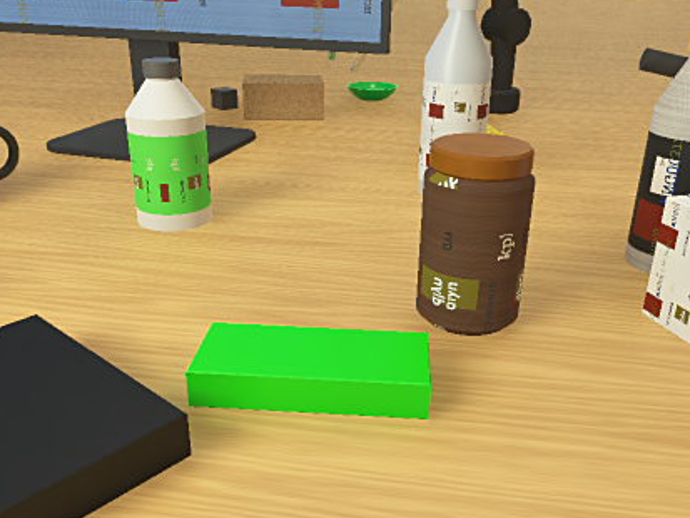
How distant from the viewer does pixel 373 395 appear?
1.206 ft

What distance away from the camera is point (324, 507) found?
311mm

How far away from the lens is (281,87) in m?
1.031

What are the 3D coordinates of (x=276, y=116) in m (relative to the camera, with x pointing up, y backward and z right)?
(0.210, -1.046, -0.101)

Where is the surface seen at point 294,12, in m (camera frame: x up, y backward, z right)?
(0.270, -0.783, -0.055)

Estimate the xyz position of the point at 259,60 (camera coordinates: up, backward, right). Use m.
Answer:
(0.450, -1.624, -0.194)

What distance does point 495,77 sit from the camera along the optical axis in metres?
1.107

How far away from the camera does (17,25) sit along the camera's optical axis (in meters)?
0.903

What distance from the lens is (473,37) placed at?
66.4 cm

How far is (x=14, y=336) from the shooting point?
39.7 cm

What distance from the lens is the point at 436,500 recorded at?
0.315 meters

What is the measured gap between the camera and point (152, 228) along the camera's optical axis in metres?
0.625

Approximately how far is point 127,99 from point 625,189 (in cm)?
80.7
